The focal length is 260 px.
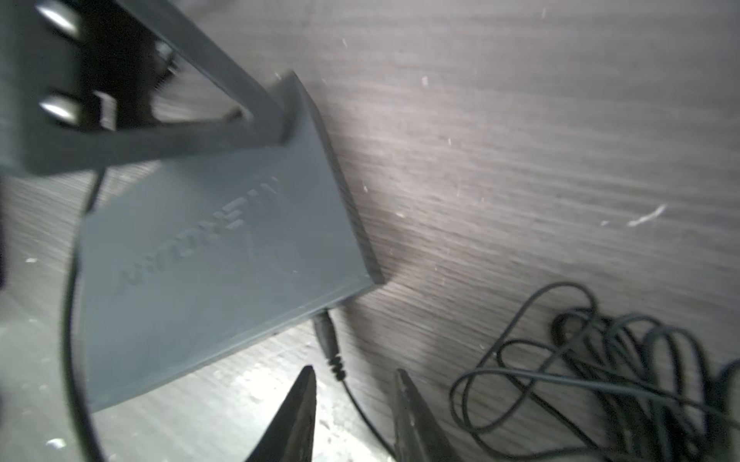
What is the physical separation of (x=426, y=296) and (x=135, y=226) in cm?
15.7

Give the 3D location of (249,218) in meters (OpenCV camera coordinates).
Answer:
(-0.048, -0.006, 0.119)

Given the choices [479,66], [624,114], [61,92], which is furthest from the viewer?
[479,66]

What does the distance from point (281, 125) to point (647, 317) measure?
15.3 centimetres

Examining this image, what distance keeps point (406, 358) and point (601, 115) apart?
0.121 meters

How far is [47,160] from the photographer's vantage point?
0.248 ft

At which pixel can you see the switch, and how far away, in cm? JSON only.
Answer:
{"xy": [216, 247], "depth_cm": 12.2}

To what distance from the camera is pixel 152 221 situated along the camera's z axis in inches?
5.47

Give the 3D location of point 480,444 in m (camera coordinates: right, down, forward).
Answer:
(0.047, 0.075, 0.098)

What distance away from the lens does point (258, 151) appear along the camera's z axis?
0.405 feet

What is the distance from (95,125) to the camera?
85mm

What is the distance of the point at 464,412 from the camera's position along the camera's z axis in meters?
0.101

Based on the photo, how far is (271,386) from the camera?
12.9 centimetres

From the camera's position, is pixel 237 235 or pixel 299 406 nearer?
pixel 299 406

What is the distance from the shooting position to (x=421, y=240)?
0.117m

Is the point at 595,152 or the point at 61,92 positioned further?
the point at 595,152

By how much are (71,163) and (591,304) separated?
0.589 feet

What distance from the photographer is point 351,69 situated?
143mm

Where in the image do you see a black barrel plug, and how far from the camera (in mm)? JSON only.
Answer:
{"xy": [326, 340], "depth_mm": 109}
